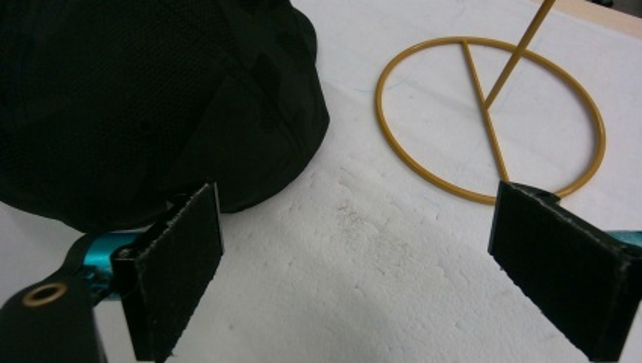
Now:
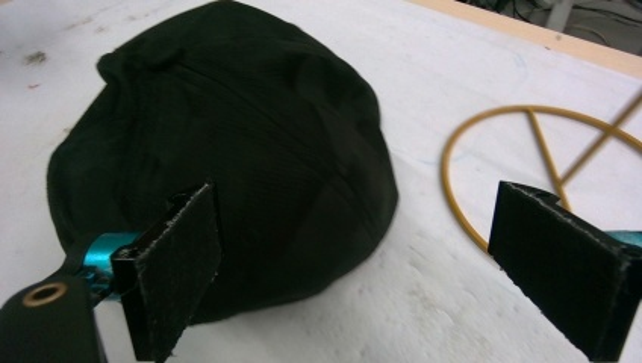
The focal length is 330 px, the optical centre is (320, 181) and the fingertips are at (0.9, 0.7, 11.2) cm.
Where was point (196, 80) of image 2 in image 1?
out of view
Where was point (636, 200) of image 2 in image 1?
[554, 121]
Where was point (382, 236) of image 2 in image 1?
[311, 159]
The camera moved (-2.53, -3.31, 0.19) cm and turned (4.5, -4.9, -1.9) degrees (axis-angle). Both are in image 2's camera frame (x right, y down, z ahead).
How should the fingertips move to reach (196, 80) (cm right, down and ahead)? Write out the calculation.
In image 1: out of view, so can't triangulate
Depth by eye ≈ 12.2 cm
Right of the camera = (x − centre x) × depth / focal length = (196 − 320) × 12.2 / 330 = -4.6 cm
Down from the camera = (y − centre y) × depth / focal length = (80 − 181) × 12.2 / 330 = -3.7 cm
Offset = (right, down, depth) − fingertips = (-4.6, -3.7, 12.2) − (0.9, 0.7, 11.2) = (-5.5, -4.4, 1.0) cm
Would the fingertips close on that exact spot? no
